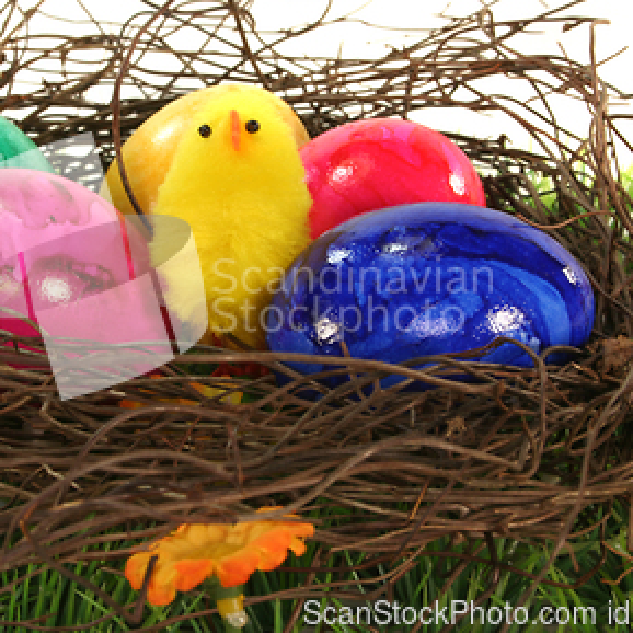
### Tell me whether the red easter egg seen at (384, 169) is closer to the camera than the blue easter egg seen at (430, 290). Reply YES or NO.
NO

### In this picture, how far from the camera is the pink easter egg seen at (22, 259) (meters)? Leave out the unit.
0.243

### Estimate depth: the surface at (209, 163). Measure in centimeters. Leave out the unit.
26.6

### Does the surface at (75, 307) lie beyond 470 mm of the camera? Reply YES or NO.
NO

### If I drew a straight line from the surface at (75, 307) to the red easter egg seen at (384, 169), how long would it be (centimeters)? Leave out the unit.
7.3

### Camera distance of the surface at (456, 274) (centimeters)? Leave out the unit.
23.3

